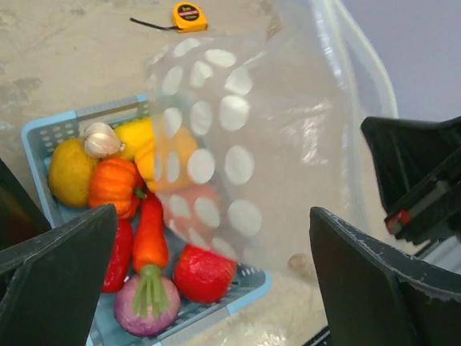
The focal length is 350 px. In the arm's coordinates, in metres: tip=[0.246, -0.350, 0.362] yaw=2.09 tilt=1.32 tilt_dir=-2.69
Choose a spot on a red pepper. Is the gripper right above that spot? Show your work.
Red pepper: pixel (124, 252)
Where the gripper would land: (156, 284)
Gap right in the image ≈ -0.039 m
Gap up in the image ≈ 0.036 m
Image right, in the arm's axes = (cos(yaw), sin(yaw)) = (cos(2.09), sin(2.09)) = (-0.496, 0.868)
Image up, in the arm's axes = (-sin(yaw), cos(yaw)) = (-0.868, -0.496)
Move = gap right · image right + gap up · image up = -0.039 · (-0.496, 0.868) + 0.036 · (-0.868, -0.496) = (-0.012, -0.052) m
Goal = tip + move = (0.246, -0.350) + (-0.012, -0.052) = (0.234, -0.402) m
Distance to move = √((-0.012)² + (-0.052)²) = 0.053 m
Lined up (within 0.02 m)? 0.053 ≥ 0.02, so no
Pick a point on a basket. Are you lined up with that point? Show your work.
Basket: pixel (56, 128)
Where the gripper would land: (156, 284)
Gap right in the image ≈ -0.141 m
Gap up in the image ≈ 0.177 m
Image right, in the arm's axes = (cos(yaw), sin(yaw)) = (cos(2.09), sin(2.09)) = (-0.496, 0.868)
Image up, in the arm's axes = (-sin(yaw), cos(yaw)) = (-0.868, -0.496)
Move = gap right · image right + gap up · image up = -0.141 · (-0.496, 0.868) + 0.177 · (-0.868, -0.496) = (-0.084, -0.210) m
Goal = tip + move = (0.246, -0.350) + (-0.084, -0.210) = (0.162, -0.560) m
Distance to move = √((-0.084)² + (-0.210)²) = 0.226 m
Lined up (within 0.02 m)? 0.226 ≥ 0.02, so no
